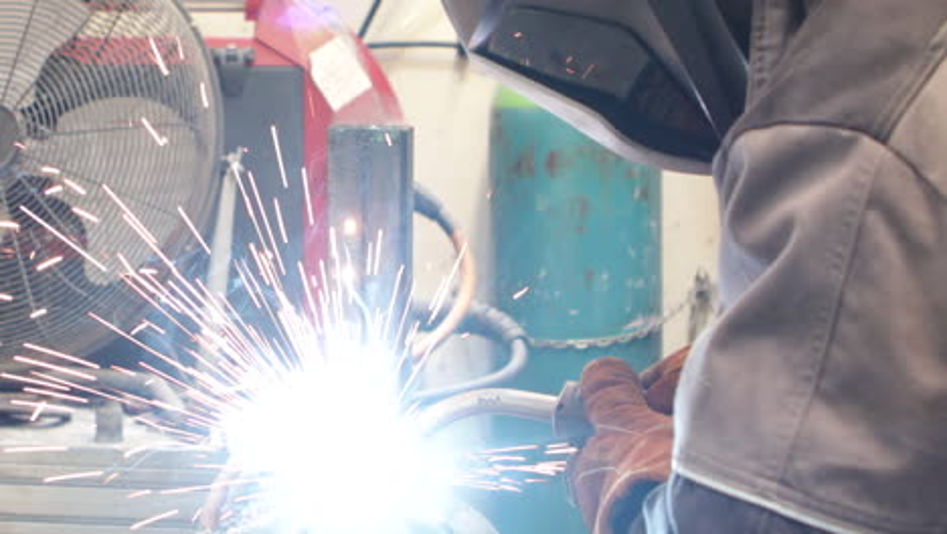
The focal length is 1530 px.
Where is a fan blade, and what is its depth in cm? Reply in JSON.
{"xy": [124, 172], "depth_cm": 163.4}
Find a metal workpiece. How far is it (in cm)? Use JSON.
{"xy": [373, 209], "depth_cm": 142.5}
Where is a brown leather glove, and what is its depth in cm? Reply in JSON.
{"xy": [664, 381], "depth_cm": 149.9}
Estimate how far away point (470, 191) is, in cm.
219.1
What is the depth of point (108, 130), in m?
1.628
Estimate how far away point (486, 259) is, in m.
2.139
